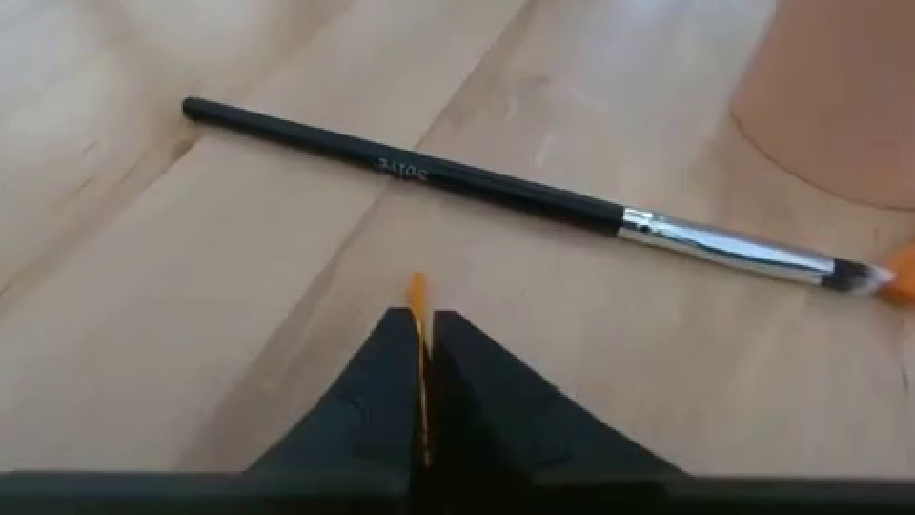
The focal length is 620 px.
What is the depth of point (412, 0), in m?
0.16
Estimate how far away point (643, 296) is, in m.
0.11
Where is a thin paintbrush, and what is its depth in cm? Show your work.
Location: (725, 247)
Edges: (183, 112), (882, 285)
Size in the image = sqrt((882 - 183)**2 + (285 - 112)**2) = 720 px
Real size ~ 13.8 cm
Distance = focal length * real size / size in the image = 620 * 13.8 / 720 = 11.9 cm
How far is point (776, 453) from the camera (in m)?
0.09
